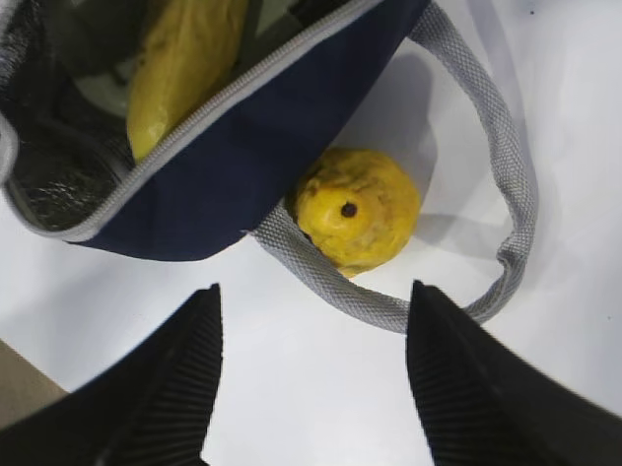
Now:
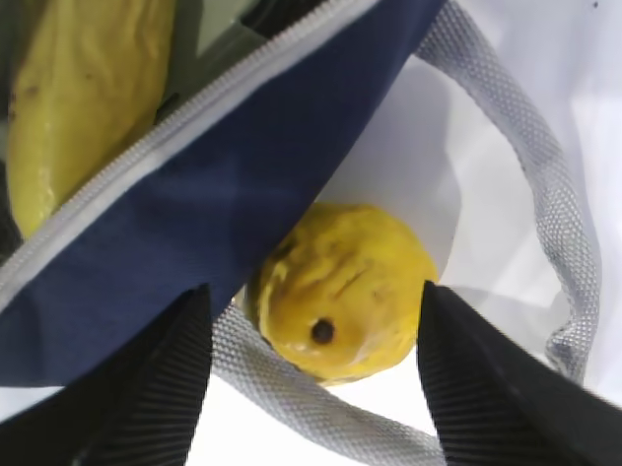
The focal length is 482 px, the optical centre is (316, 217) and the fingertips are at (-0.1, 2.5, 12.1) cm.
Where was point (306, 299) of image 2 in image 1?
[337, 190]
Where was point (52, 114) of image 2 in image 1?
[173, 61]
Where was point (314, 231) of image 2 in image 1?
[335, 160]
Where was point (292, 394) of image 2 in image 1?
[319, 269]
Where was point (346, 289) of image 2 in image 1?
[362, 189]
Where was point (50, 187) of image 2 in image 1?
[167, 110]
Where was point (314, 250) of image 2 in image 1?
[337, 170]
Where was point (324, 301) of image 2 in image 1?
[350, 192]
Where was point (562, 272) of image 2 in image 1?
[508, 198]
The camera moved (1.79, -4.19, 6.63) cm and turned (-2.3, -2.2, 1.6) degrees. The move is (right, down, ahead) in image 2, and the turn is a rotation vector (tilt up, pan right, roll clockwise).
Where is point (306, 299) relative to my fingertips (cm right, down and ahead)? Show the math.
Match in image 1: (337, 190)
Lens distortion: small
With the camera's turn undone = (337, 190) rotated by (2.3, 2.2, -1.6) degrees = (355, 170)
Parallax in y = 170 − 299 = -129 px
Pixels from centre = 170 − 217 = -47 px
Depth = (focal length × move down − pixels from centre × move ahead) / parallax = (482 × (-4.19) − (-47) × 6.63) / (-129) = (-2019.58 − (-311.61)) / (-129) = -1707.97 / (-129) = 13.2 cm
Right of the camera = (x − centre x) × depth / focal length = (306 − 316) × 13.2 / 482 = -0.3 cm
Down from the camera = (y − centre y) × depth / focal length = (299 − 217) × 13.2 / 482 = 2.2 cm
From the fingertips = (right, down, depth) − fingertips = (-0.3, 2.2, 13.2) − (-0.1, 2.5, 12.1) = (-0.2, -0.3, 1.1) cm
If I closed now, would that point be between the fingertips? maybe
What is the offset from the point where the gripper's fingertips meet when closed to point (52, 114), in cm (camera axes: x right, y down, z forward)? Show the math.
Match in image 1: (173, 61)
Lens distortion: small
With the camera's turn undone = (173, 61) rotated by (2.3, 2.2, -1.6) degrees = (187, 45)
Parallax in x = 187 − 52 = 135 px
Pixels from centre = 187 − 316 = -129 px
Depth = (focal length × move right − pixels from centre × move ahead) / parallax = (482 × 1.79 − (-129) × 6.63) / 135 = (862.78 − (-855.27)) / 135 = 1718.05 / 135 = 12.7 cm
Right of the camera = (x − centre x) × depth / focal length = (52 − 316) × 12.7 / 482 = -7.0 cm
Down from the camera = (y − centre y) × depth / focal length = (114 − 217) × 12.7 / 482 = -2.7 cm
From the fingertips = (right, down, depth) − fingertips = (-7.0, -2.7, 12.7) − (-0.1, 2.5, 12.1) = (-6.9, -5.2, 0.6) cm
If I closed now, would that point be between the fingertips? no
